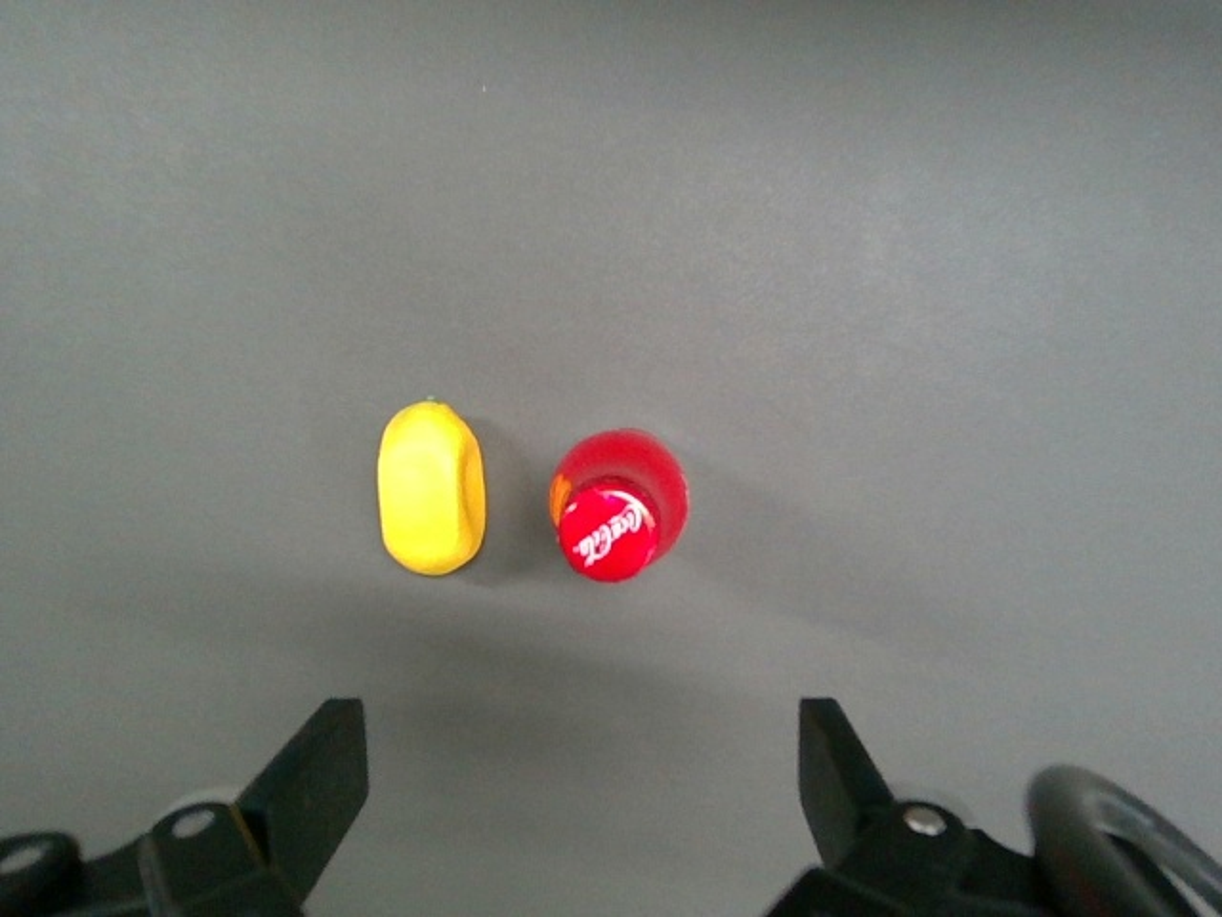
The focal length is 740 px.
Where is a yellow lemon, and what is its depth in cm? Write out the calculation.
Location: (430, 463)
Edges: (425, 401), (437, 573)
Size in the image = sqrt((437 - 425)^2 + (573 - 401)^2) = 172 px
Actual size ≈ 7.8 cm
Distance from the camera = focal length * actual size / size in the image = 740 * 7.8 / 172 = 33.6 cm
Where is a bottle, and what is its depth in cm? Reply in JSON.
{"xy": [617, 501], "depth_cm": 18.3}
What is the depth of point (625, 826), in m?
0.380
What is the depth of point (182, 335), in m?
0.368
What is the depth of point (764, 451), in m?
0.368
